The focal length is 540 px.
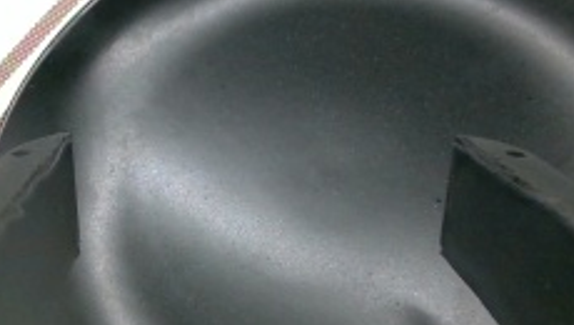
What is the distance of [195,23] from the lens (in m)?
0.202

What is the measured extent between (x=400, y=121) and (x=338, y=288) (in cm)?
5.6

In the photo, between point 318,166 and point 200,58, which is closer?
point 318,166

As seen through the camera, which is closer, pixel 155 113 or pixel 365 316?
pixel 365 316

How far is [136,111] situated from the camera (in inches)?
7.44

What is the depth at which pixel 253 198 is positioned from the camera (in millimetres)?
171

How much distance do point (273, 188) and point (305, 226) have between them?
0.016m

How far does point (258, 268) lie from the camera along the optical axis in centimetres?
16.0

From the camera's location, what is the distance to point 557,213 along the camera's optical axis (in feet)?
0.262

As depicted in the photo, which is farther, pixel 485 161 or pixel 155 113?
pixel 155 113

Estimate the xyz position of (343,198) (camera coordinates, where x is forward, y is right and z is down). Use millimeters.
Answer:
(167, 16, 11)

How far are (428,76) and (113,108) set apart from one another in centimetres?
10.8

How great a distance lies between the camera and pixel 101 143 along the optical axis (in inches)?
7.20

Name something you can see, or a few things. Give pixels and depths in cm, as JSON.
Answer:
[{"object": "plate", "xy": [310, 48], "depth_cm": 19.3}]

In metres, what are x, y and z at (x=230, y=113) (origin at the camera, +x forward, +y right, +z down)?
(0.186, -0.020, -0.017)

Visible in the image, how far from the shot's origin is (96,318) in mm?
152

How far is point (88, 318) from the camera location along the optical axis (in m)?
0.152
